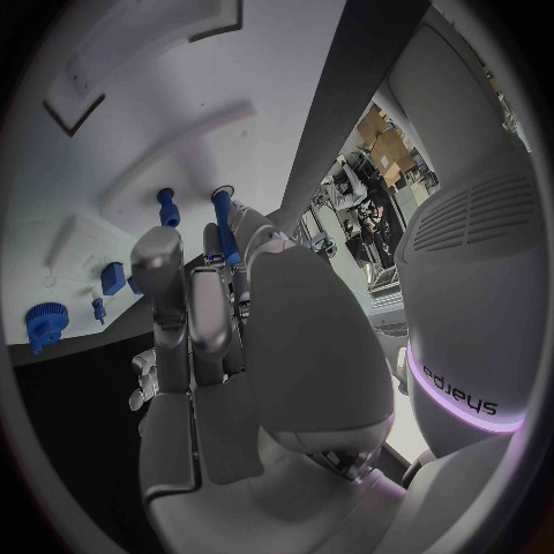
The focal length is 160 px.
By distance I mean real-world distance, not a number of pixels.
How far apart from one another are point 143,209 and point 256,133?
0.091 metres

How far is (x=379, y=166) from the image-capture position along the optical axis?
1.477 meters

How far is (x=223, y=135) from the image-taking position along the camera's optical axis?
3.05 inches

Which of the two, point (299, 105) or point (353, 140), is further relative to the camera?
point (353, 140)

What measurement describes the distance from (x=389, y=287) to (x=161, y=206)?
13.463 ft

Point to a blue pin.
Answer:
[224, 223]

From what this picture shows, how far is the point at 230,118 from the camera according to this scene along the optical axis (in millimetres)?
71

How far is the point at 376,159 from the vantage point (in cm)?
145.9

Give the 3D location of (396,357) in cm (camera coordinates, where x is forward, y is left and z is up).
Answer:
(34.0, -35.6, -18.7)

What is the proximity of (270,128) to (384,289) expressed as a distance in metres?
4.098

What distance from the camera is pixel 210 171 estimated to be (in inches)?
3.81

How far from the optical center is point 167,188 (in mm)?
84

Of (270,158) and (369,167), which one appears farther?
(369,167)

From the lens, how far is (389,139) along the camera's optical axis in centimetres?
111.4

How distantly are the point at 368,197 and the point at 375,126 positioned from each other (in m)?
1.170

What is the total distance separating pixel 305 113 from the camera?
99 millimetres

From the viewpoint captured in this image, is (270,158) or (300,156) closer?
(270,158)

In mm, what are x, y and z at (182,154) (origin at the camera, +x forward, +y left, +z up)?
(71, 52, 57)
